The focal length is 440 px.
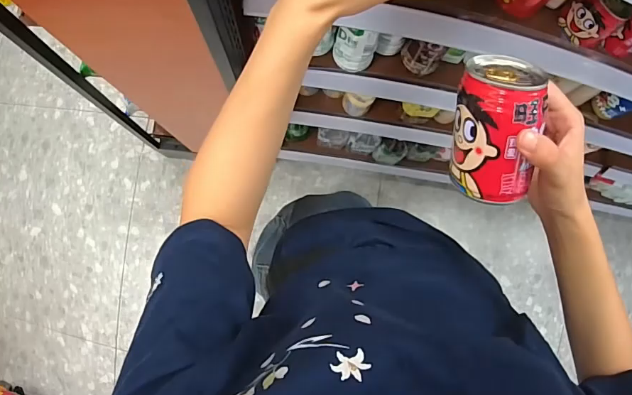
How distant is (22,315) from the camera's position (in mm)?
1418

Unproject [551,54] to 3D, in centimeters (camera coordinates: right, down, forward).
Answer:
(33.6, -20.6, 53.3)

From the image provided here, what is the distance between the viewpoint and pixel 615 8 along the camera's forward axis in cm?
37.7

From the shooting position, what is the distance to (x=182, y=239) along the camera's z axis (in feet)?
1.129

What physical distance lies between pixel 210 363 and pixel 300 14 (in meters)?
0.218

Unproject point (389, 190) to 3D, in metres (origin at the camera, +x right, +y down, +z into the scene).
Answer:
(0.254, -0.025, 1.500)

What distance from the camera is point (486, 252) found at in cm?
148.5

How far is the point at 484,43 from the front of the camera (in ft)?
1.792

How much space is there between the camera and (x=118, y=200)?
1.474m

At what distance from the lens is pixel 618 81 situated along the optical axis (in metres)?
0.533

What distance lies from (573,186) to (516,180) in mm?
55

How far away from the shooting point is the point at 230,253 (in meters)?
0.340

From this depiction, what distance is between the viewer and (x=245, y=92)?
29.5cm

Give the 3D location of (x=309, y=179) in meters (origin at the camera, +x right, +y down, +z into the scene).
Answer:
(-0.022, -0.061, 1.465)
